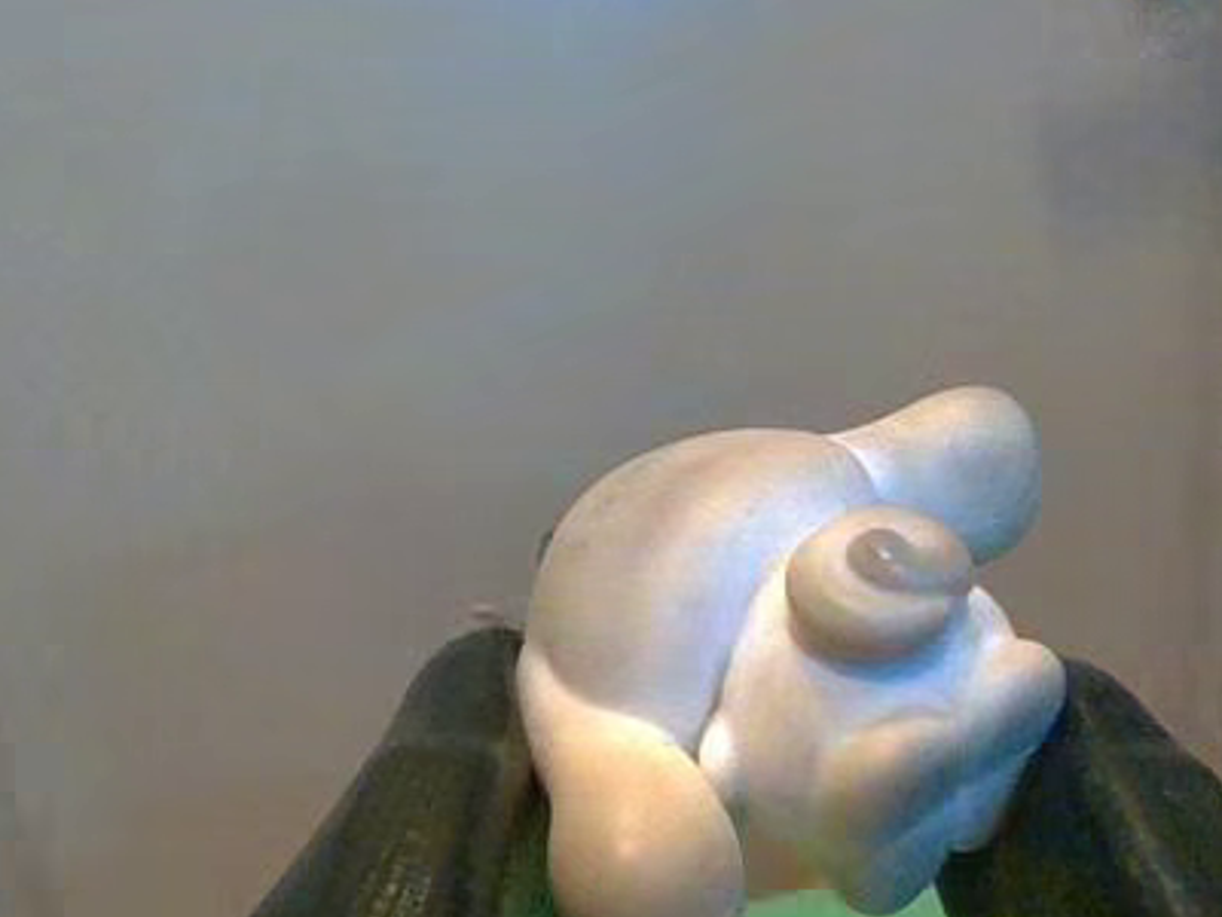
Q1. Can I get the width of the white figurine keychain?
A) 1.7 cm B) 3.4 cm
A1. B

